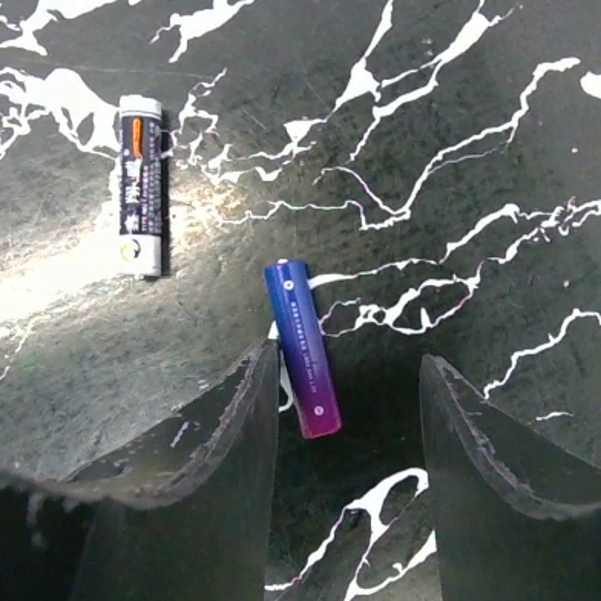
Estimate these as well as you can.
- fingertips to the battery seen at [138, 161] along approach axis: 3.4 cm
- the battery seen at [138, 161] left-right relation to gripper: Left
